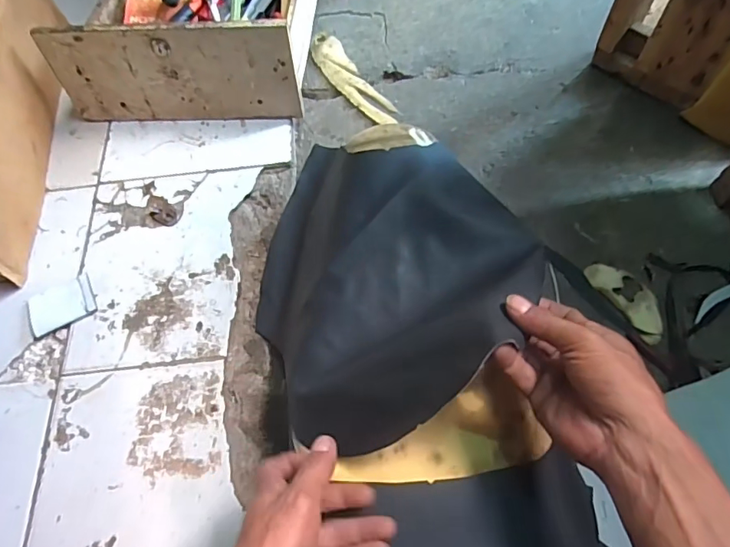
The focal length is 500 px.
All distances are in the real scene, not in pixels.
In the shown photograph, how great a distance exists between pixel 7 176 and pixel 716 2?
3.009 ft

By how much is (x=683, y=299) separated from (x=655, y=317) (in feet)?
0.164

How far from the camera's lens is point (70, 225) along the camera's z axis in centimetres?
70.9

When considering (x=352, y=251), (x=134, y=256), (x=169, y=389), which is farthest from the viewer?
(x=134, y=256)

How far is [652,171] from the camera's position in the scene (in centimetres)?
68.7

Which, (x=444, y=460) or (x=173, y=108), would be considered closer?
(x=444, y=460)

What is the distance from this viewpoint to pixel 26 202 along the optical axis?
27.05 inches

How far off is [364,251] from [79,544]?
427 mm

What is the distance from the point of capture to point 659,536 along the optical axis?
0.935 ft

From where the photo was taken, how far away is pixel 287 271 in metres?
0.640

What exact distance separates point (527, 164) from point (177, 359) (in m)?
0.542

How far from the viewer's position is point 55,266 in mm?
675

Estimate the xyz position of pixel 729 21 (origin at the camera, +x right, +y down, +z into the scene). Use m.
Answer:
(0.446, -0.309, 0.607)

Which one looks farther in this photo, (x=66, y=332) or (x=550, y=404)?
(x=66, y=332)

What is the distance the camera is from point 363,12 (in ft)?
2.906

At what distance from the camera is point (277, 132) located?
769mm

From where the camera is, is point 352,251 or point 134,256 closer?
point 352,251

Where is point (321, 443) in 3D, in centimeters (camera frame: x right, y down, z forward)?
(-3.3, 12.8, 37.4)

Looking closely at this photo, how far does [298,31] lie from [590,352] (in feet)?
2.222

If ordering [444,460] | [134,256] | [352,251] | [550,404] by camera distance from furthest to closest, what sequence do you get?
[134,256], [352,251], [444,460], [550,404]

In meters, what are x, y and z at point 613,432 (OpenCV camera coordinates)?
(0.158, 0.101, 0.315)

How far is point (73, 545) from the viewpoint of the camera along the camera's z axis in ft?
1.695

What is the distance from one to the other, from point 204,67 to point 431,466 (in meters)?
0.613
